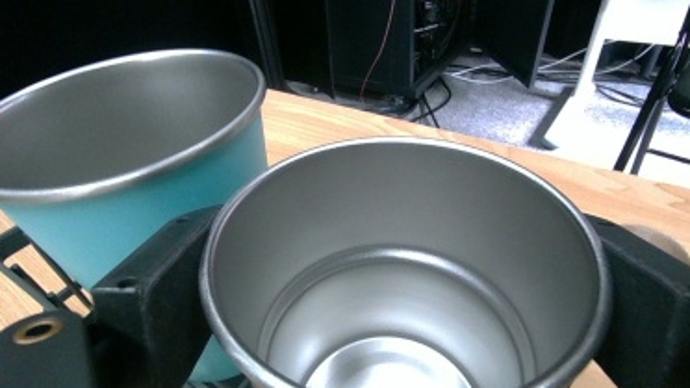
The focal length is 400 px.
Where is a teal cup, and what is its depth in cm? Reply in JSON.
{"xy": [123, 145], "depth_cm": 15.2}
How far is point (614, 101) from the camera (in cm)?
151.0
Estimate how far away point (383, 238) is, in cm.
11.8
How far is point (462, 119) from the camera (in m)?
1.552
